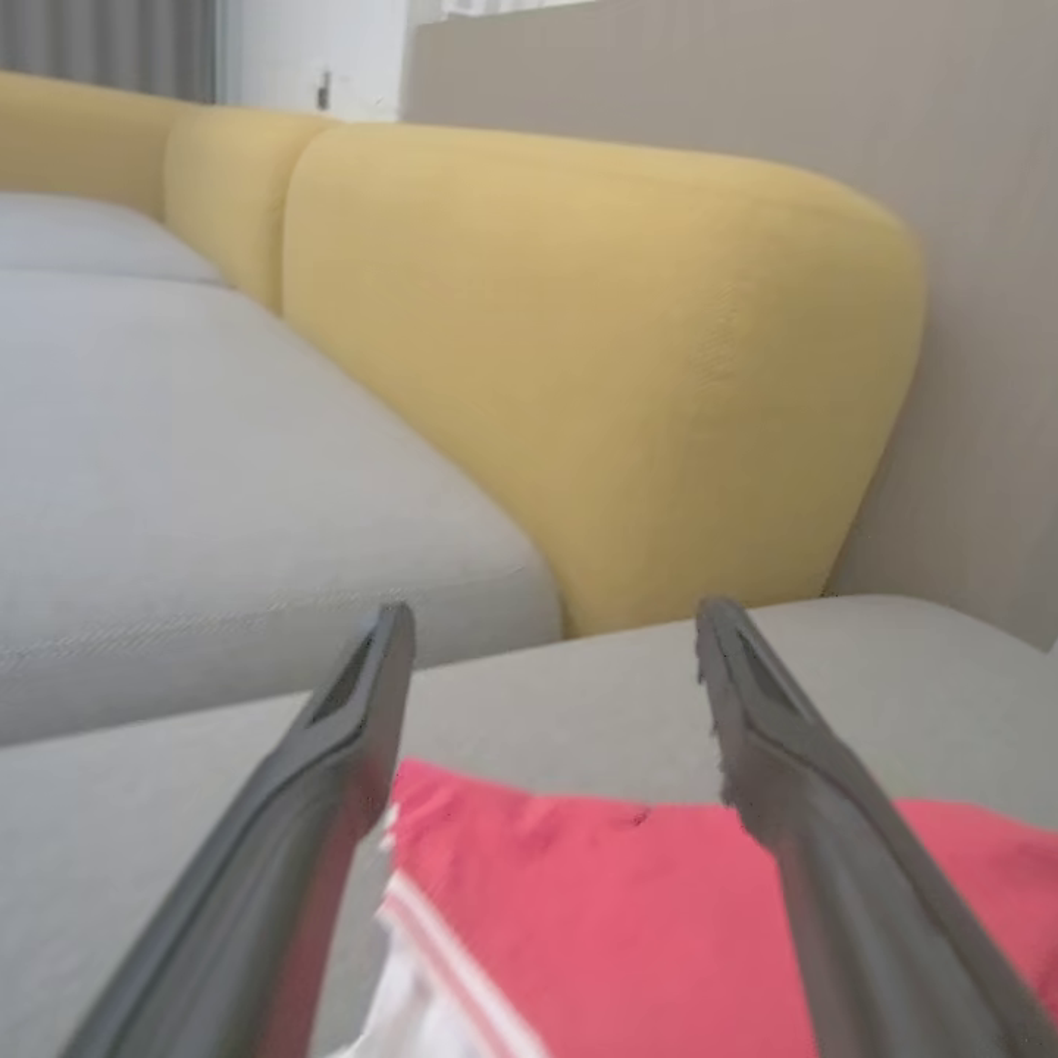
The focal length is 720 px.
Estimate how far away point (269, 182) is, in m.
1.360
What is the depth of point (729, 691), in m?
0.088
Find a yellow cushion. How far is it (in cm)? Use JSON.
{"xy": [623, 313], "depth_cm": 59.9}
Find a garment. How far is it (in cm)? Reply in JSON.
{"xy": [584, 920], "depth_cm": 24.8}
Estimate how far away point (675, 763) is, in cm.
35.3
